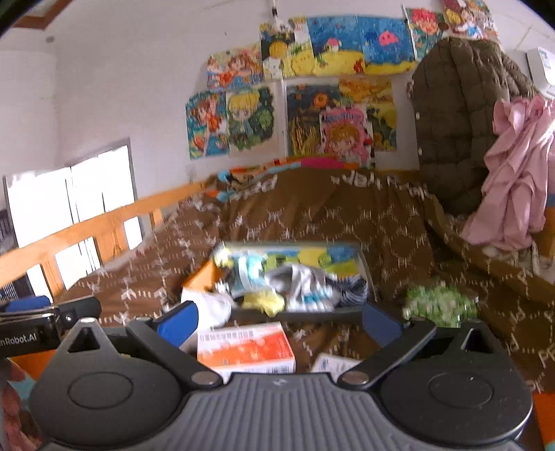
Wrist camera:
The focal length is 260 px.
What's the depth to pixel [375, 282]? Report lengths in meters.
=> 0.513 m
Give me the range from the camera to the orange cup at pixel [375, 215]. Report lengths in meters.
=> orange cup not found
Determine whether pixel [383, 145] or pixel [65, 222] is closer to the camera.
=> pixel [383, 145]
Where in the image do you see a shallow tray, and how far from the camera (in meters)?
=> [291, 316], 0.410 m
